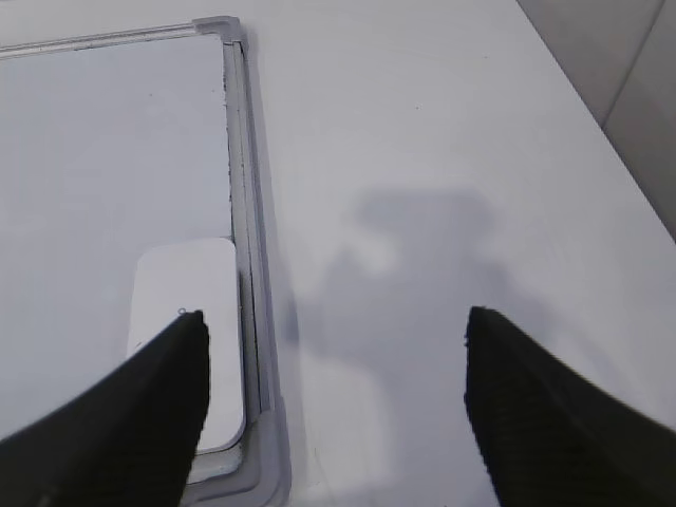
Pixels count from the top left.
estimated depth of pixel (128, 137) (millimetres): 434
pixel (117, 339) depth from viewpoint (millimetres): 325
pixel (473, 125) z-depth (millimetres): 440
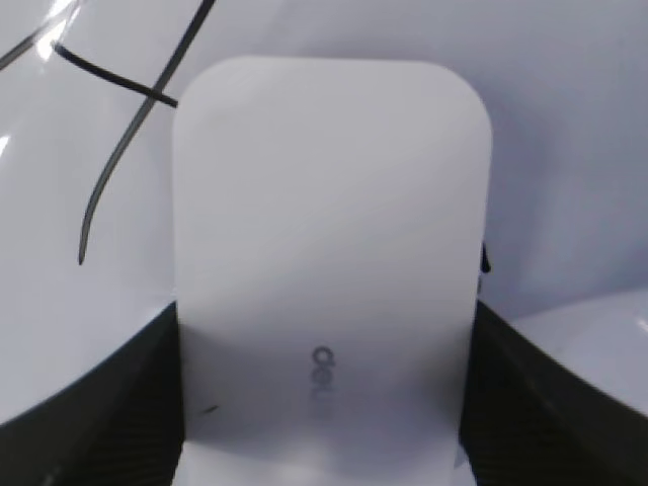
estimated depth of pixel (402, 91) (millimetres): 98
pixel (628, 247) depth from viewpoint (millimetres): 130
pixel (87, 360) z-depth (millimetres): 157
